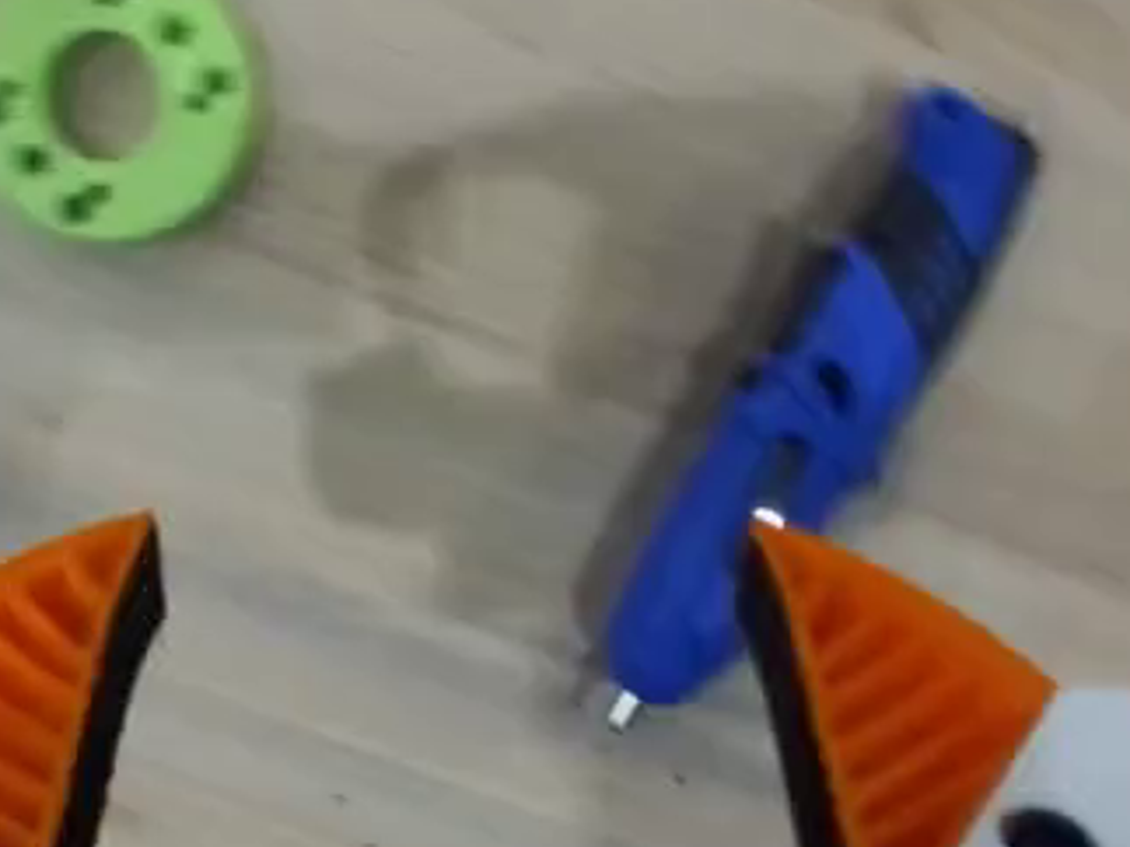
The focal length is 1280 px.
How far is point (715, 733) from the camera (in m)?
0.449
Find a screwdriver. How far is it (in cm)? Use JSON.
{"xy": [813, 439], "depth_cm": 38.1}
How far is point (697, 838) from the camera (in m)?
0.459
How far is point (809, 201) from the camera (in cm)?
40.4
